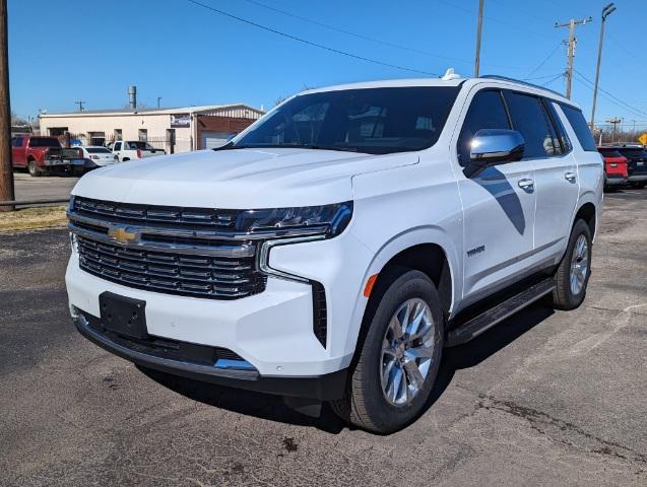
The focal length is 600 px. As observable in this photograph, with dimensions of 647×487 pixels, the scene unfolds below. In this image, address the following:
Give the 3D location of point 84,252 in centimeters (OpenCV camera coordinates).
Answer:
(-139, 5, 349)

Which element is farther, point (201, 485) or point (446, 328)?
point (446, 328)

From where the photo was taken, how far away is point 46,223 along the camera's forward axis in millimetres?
11016

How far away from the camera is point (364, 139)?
413 centimetres

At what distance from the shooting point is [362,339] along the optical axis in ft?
9.79

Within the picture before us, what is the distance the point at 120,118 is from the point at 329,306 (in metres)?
53.7

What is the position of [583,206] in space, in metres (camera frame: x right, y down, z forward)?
(2.55, -0.36, 5.88)

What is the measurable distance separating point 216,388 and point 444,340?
152cm

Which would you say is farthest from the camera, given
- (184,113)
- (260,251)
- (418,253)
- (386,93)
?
(184,113)

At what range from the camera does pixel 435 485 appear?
9.35ft

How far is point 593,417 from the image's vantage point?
3.60 metres

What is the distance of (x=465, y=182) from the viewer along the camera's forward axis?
147 inches

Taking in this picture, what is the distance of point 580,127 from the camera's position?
6.18m

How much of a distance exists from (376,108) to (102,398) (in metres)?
2.71

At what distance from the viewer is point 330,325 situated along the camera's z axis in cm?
274

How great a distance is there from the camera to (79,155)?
28469 mm

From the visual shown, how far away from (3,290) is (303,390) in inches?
190

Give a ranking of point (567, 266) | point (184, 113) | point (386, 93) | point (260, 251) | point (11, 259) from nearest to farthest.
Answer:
point (260, 251) < point (386, 93) < point (567, 266) < point (11, 259) < point (184, 113)

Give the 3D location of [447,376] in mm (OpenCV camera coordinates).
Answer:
(867, 934, 4195)

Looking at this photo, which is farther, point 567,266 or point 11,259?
point 11,259

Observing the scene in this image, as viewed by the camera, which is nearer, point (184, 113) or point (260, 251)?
point (260, 251)

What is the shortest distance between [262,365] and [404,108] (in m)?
2.26

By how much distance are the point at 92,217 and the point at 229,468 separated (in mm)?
1525
